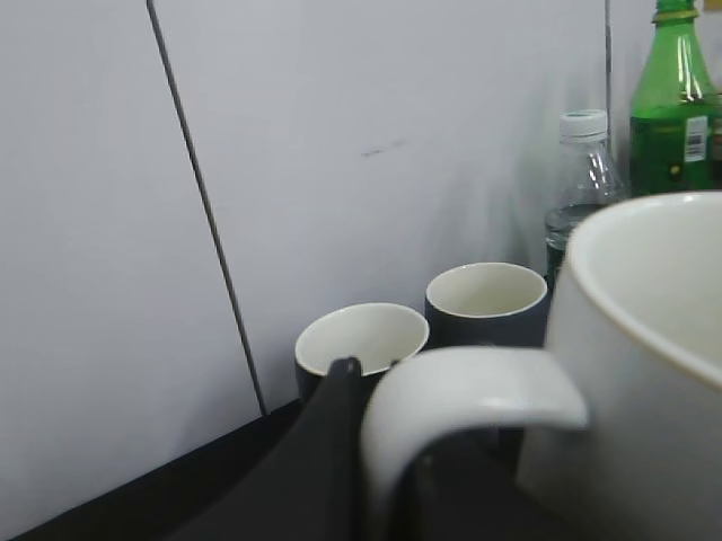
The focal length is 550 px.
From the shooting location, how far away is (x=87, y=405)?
34.3cm

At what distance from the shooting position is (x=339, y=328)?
34.3 centimetres

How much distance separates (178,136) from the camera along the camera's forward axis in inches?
13.34

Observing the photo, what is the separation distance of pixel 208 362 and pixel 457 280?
180 mm

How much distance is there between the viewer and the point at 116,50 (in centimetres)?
31.2

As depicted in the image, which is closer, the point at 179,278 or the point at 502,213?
the point at 179,278

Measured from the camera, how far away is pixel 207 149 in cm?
34.9

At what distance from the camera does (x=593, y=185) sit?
0.40m

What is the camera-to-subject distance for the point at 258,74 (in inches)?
14.06

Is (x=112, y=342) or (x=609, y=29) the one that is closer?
(x=112, y=342)

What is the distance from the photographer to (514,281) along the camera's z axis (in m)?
0.38

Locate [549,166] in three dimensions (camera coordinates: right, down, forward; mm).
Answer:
(176, -79, 521)

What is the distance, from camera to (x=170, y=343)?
1.188 feet

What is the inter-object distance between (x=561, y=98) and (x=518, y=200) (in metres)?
0.10

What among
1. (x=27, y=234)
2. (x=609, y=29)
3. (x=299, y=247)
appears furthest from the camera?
(x=609, y=29)

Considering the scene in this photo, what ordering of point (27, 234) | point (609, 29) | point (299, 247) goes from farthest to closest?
point (609, 29) > point (299, 247) > point (27, 234)

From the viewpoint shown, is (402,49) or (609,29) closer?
(402,49)

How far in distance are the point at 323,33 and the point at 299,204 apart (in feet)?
0.38

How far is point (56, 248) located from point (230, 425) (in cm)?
16.8

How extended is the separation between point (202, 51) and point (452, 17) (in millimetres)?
200

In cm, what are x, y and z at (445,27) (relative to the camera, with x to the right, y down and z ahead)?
(6.4, -17.1, 42.8)

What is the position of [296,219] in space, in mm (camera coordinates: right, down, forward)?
(-46, -22, 391)

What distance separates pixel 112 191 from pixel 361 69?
0.19m
